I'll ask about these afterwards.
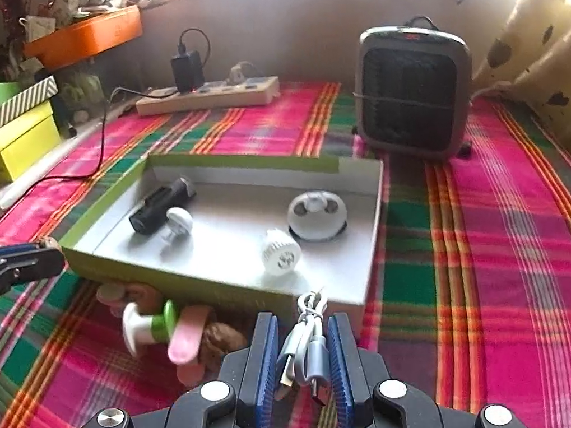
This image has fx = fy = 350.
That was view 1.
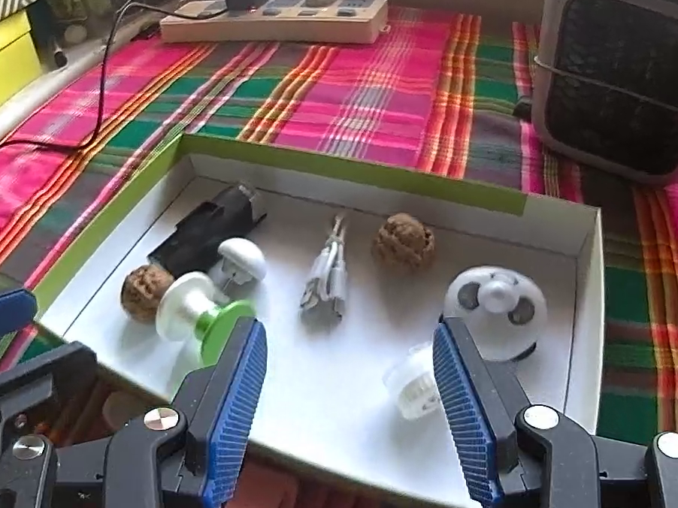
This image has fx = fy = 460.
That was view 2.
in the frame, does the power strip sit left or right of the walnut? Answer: Left.
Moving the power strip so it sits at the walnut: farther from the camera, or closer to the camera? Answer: Closer.
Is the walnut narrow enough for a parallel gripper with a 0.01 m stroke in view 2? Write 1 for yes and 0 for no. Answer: 0
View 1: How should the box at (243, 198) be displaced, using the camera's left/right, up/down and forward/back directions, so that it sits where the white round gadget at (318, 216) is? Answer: 0.064 m to the right; 0.020 m down; 0.053 m back.
